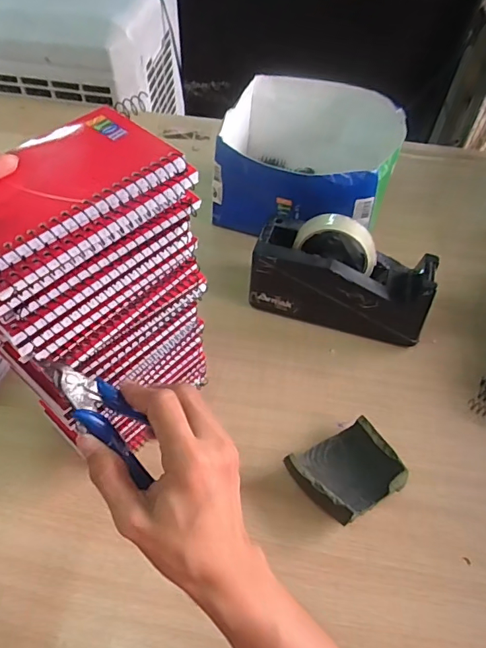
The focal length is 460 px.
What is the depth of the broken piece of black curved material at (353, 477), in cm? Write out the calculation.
Edges: (308, 496), (388, 444)
Actual size ≈ 9.1 cm
Size in the image = √((388 − 308)² + (496 − 444)²) = 95 px
Distance = focal length × actual size ÷ size in the image = 460 × 9.1 ÷ 95 = 44.1 cm
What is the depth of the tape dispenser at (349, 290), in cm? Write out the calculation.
Edges: (252, 258), (432, 305)
Actual size ≈ 21.6 cm
Size in the image = √((432 − 252)² + (305 − 258)²) = 186 px
Distance = focal length × actual size ÷ size in the image = 460 × 21.6 ÷ 186 = 53.4 cm
